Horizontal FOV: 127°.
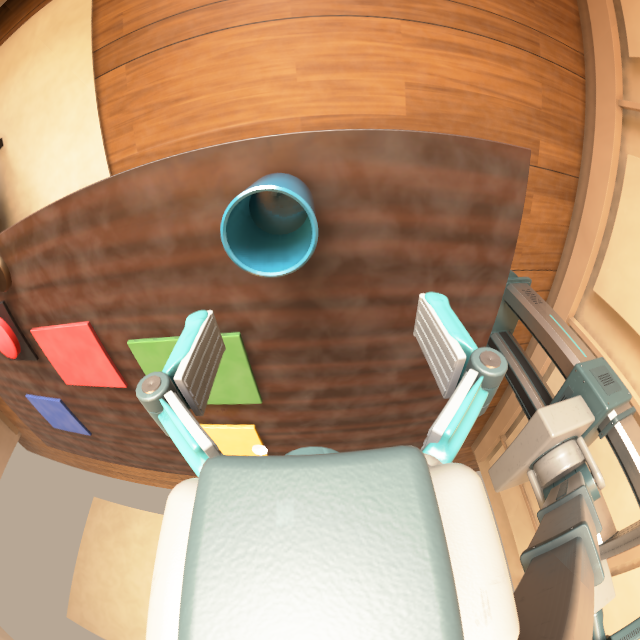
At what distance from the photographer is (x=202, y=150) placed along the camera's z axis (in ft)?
0.732

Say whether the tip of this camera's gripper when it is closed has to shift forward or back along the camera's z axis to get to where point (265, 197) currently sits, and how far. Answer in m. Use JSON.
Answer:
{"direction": "forward", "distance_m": 0.115}

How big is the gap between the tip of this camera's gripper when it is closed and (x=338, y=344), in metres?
0.238

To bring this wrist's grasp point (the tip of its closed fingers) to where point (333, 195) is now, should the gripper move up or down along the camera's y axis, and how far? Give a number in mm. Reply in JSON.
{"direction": "up", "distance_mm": 120}

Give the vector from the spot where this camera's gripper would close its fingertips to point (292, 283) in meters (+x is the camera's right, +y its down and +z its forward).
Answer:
(-0.029, -0.041, 0.179)

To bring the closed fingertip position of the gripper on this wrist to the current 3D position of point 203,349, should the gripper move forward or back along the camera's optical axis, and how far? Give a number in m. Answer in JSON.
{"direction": "back", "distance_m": 0.020}

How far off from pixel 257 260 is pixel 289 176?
3.18 inches

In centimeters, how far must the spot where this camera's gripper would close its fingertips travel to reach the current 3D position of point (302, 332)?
22.2

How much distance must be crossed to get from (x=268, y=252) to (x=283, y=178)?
0.212 ft

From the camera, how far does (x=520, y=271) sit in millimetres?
1182

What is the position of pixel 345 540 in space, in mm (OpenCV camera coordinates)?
(3, 24, 25)

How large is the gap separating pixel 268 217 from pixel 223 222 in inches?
3.37

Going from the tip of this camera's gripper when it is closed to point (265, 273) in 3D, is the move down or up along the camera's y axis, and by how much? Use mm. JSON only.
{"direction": "up", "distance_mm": 36}

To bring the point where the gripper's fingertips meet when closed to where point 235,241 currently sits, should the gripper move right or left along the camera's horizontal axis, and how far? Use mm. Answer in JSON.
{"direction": "left", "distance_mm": 64}

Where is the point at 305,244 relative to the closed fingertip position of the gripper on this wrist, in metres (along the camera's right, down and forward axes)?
(-0.010, -0.060, 0.084)

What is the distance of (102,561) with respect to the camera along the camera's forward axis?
9.062 ft

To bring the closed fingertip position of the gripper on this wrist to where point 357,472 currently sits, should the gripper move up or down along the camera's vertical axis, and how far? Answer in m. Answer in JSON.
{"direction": "down", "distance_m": 0.018}

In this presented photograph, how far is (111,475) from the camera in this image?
274.3 centimetres

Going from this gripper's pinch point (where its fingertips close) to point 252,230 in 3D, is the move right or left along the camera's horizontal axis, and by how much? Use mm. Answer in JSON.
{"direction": "left", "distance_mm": 61}

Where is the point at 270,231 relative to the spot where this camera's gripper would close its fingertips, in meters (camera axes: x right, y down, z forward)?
(-0.047, -0.088, 0.136)
